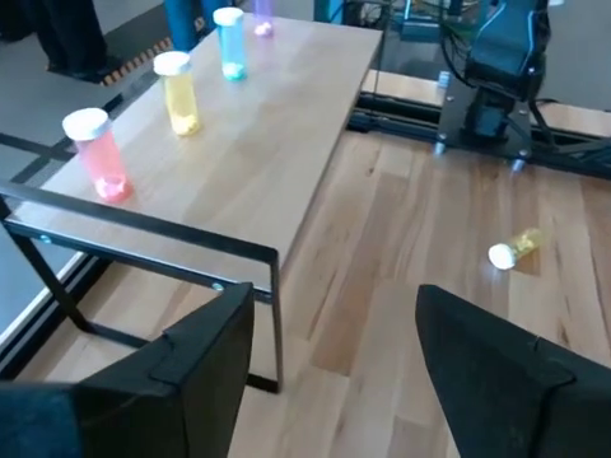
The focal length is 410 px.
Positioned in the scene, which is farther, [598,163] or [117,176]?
[598,163]

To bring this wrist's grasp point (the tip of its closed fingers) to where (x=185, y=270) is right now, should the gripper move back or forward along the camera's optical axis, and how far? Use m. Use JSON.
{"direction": "forward", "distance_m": 0.148}

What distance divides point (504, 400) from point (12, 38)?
11.536 feet

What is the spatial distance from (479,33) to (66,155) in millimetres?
1896

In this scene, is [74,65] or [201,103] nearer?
[201,103]

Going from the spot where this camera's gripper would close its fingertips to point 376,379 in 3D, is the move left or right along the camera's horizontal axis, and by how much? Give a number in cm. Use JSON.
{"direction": "right", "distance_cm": 5.2}

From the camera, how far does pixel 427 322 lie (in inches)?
3.89

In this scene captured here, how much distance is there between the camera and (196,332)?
7.5 cm

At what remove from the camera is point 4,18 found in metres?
2.62

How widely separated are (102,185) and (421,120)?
482 millimetres

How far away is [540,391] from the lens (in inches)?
2.39

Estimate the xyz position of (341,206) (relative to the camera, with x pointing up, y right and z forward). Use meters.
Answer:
(0.027, 0.045, 0.509)

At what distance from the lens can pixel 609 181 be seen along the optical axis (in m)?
0.55

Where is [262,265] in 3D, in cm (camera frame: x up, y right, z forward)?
(-2.3, -2.6, 25.7)

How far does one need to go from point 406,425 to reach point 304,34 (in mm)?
436

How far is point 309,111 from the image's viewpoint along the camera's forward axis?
1.246 feet

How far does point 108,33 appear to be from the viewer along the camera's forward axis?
110.92 inches

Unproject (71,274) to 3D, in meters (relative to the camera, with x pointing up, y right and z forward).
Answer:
(-0.045, -0.234, 0.410)

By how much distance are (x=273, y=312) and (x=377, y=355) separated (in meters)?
0.16

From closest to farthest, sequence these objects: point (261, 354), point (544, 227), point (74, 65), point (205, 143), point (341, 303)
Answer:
1. point (205, 143)
2. point (261, 354)
3. point (341, 303)
4. point (544, 227)
5. point (74, 65)

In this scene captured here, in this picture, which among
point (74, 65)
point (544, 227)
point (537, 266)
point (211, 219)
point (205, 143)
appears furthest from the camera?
point (74, 65)

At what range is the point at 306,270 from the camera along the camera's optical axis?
442 millimetres

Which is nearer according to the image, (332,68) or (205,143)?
(205,143)

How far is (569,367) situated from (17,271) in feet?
5.63

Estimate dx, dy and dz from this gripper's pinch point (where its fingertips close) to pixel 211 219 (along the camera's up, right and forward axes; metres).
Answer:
(0.027, -0.075, 0.177)

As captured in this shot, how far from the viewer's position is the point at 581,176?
0.55m

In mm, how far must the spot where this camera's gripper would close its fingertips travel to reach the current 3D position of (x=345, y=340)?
292
